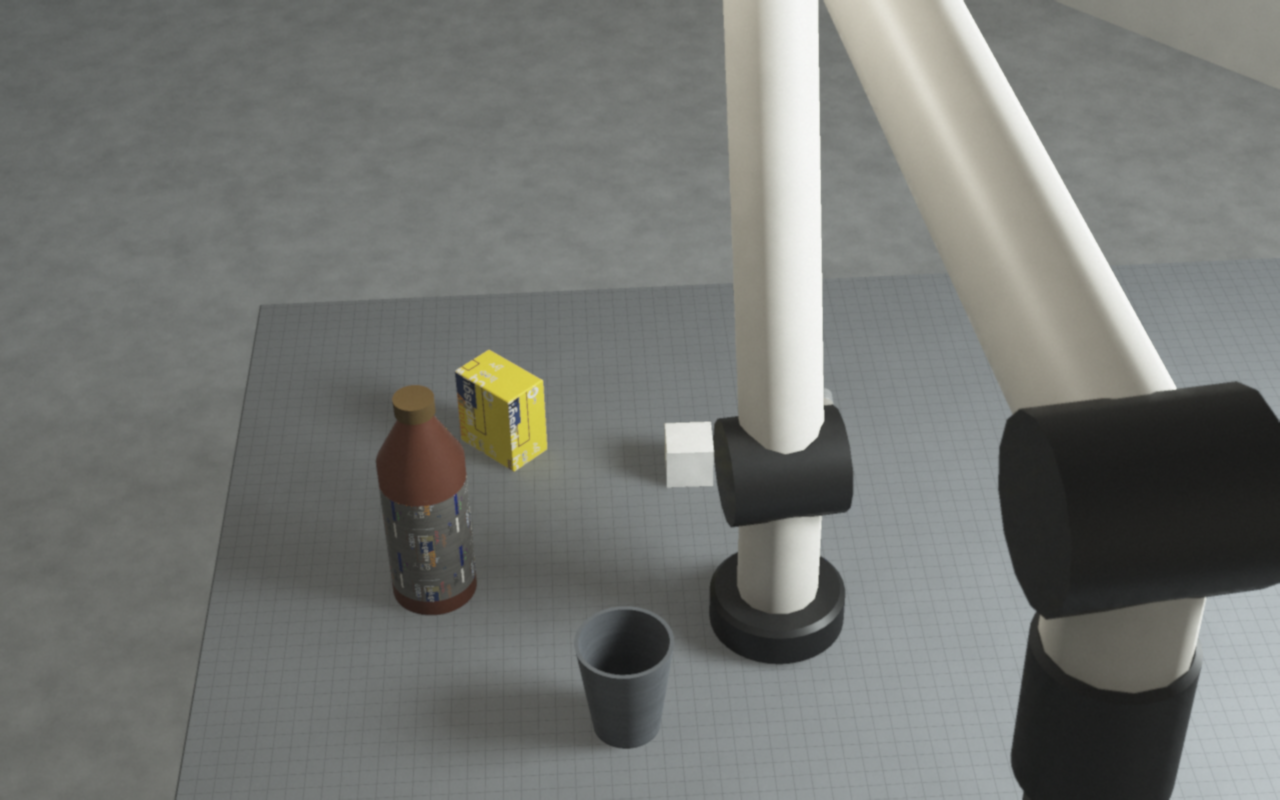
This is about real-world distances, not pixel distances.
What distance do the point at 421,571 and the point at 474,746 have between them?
0.147 meters

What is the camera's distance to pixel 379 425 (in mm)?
1648

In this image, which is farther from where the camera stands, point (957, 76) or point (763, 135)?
point (763, 135)

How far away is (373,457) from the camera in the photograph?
5.298ft

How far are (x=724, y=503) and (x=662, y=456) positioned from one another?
24.4 centimetres

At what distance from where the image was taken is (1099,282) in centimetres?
75.3

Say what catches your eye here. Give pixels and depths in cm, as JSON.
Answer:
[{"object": "bottle", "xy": [425, 508], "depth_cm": 139.9}, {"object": "box", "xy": [501, 410], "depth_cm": 156.3}]

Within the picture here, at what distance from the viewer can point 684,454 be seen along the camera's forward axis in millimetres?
1556

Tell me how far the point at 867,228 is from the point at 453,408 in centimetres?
156.6

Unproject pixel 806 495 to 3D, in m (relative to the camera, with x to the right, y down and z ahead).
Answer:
(0.116, 0.066, 1.331)

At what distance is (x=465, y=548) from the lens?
144.6 centimetres

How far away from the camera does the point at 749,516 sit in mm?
1336

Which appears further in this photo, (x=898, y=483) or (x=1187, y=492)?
(x=898, y=483)

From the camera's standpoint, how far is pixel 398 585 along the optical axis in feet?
4.793

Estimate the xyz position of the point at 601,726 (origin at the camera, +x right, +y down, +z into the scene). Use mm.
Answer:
(-27, 230, 1350)

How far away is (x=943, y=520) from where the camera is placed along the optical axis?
1.540 meters

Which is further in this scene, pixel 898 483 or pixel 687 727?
pixel 898 483

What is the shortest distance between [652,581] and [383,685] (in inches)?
8.86
